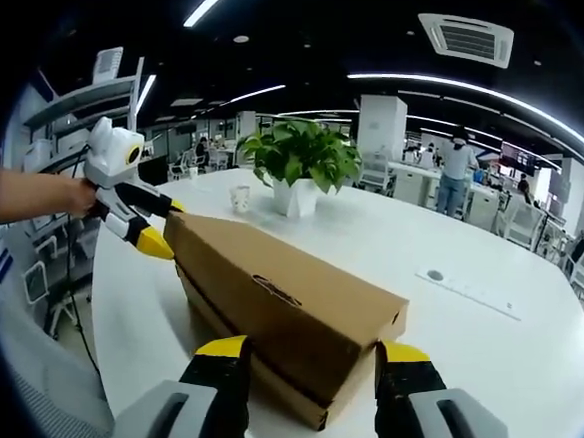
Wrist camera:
Checking: how far is the point at (433, 163) from the point at (167, 249)? Give it in inches.
Answer: 225.1
how far between the point at (361, 83) and the point at (290, 365)
Give it in inches.
Answer: 219.0
I need to know which is nearer the camera, the point at (380, 112) or the point at (290, 365).
Answer: point at (290, 365)
What's the camera's distance to the point at (361, 83)? Give it in inches.
Answer: 164.5
At what distance from the camera does the point at (191, 224) appear? Give it in inches.
Answer: 8.4
Judging by depth only, is the point at (167, 249) nearer to the viewer than the point at (295, 347)?
Answer: no
Please tell me the depth of the point at (433, 163) as seen from the camera. Give it in inches.
Answer: 171.0
